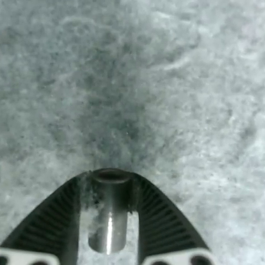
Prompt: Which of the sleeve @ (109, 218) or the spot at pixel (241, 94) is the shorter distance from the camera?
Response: sleeve @ (109, 218)

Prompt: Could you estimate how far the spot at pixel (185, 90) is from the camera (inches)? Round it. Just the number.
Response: 5

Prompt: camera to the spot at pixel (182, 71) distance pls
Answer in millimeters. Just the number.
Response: 130

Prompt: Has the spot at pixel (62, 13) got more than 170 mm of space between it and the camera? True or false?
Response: false

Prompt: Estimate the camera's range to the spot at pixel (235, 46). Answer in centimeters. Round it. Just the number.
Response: 13

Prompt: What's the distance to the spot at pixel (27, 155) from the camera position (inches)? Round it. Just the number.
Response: 5

